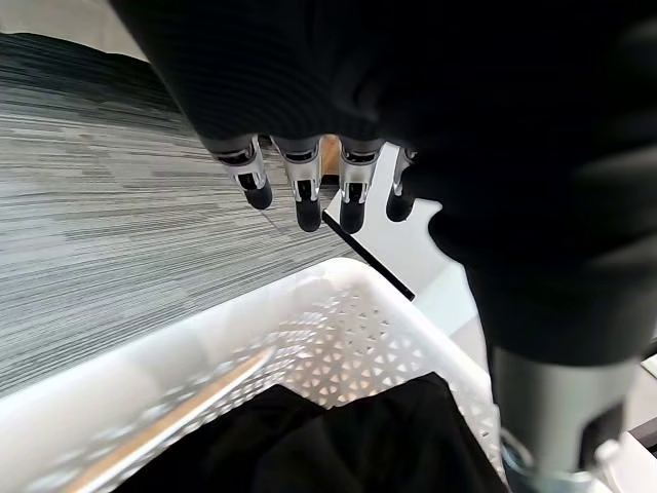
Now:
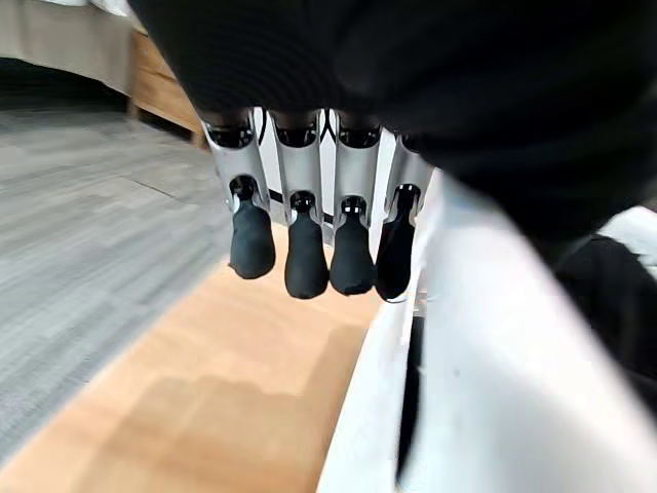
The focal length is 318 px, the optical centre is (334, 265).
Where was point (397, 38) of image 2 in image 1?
on the gripper
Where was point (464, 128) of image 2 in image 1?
on the gripper
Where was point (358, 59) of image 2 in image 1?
on the gripper
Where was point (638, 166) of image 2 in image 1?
on the gripper
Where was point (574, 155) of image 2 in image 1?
on the gripper
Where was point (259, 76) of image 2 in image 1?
on the gripper
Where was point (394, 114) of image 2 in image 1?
on the gripper
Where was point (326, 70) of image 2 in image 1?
on the gripper
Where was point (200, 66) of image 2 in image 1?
on the gripper
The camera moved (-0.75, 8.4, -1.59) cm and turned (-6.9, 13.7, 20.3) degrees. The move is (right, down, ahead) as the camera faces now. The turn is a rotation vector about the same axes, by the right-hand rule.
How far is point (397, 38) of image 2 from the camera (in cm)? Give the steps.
Match in image 1: it moves with the camera, so can't triangulate
Depth by eye: about 3.9 cm
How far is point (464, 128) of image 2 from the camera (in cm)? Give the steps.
Match in image 1: it moves with the camera, so can't triangulate
Depth by eye: about 4.9 cm
